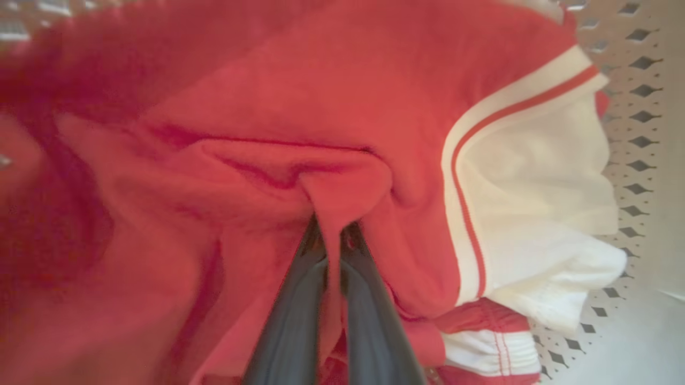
Along the viewing direction, how far away is the surface at 562,343? Use inches. Roughly is fine. Just the number.

6

